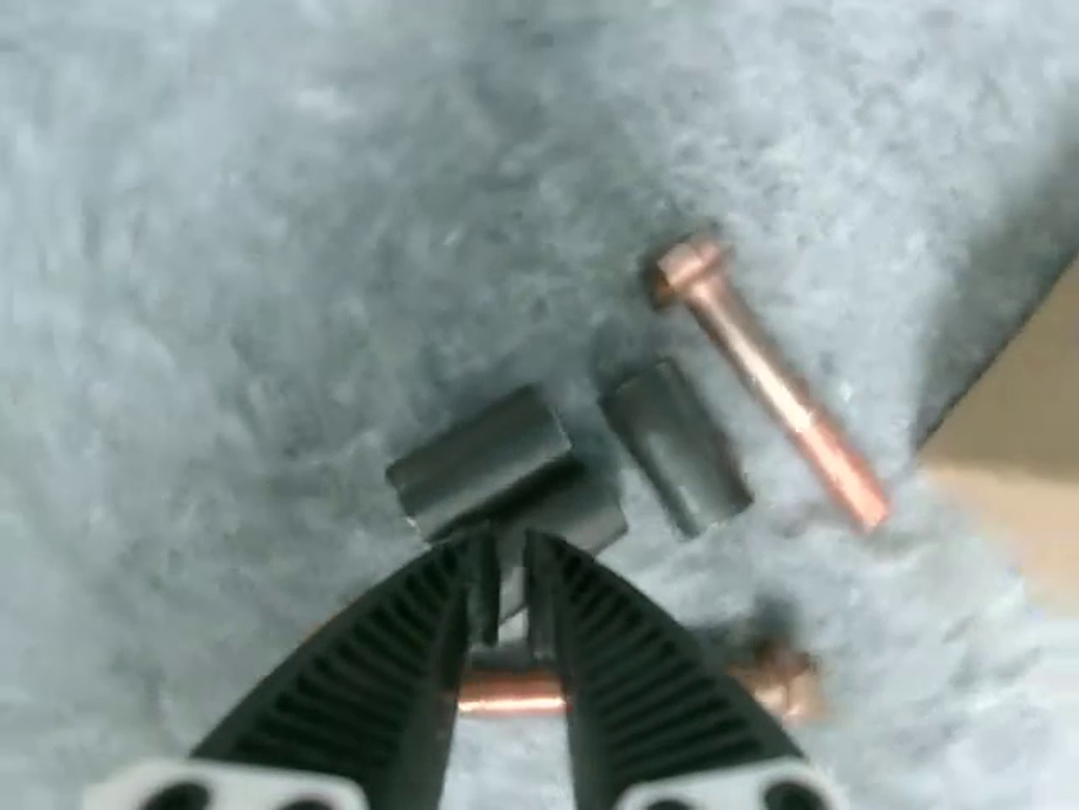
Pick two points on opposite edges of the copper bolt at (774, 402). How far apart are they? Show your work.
Real span: about 7.6 cm
Edges: (672, 247), (856, 526)
Span in pixels = sqrt((856 - 672)^2 + (526 - 247)^2) = 334 px
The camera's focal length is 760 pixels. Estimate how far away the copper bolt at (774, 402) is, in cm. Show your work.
Distance = focal length * real span / span in pixels = 760 * 7.6 / 334 = 17.3 cm
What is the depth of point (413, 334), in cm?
15.8
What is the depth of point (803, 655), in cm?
16.0
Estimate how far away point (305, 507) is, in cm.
15.5
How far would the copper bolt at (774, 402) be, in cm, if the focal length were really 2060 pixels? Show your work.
Distance = focal length * real span / span in pixels = 2060 * 7.6 / 334 = 46.9 cm
